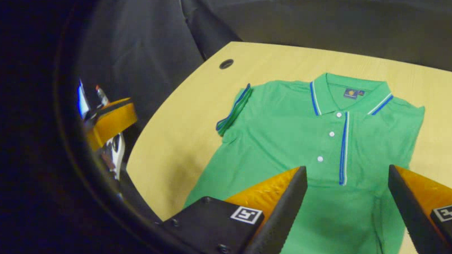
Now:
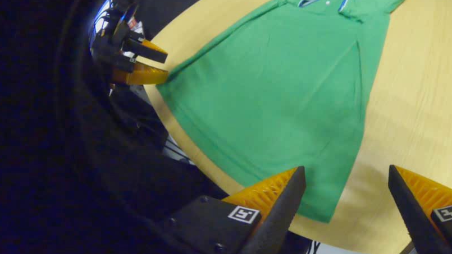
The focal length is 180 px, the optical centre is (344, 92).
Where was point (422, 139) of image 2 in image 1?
out of view
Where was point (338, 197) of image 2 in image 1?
out of view
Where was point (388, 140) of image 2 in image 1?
out of view
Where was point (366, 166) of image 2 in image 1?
out of view
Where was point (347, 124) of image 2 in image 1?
out of view
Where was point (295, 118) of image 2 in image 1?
out of view
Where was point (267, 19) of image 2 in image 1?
hidden
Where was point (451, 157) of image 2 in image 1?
out of view
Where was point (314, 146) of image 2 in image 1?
out of view
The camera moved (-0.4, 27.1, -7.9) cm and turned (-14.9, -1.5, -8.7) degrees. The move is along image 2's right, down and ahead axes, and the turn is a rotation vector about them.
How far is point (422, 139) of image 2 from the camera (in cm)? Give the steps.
In image 1: out of view, so can't triangulate
Depth by eye: about 19.7 cm
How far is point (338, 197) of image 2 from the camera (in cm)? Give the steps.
In image 1: out of view, so can't triangulate
Depth by eye: about 15.7 cm
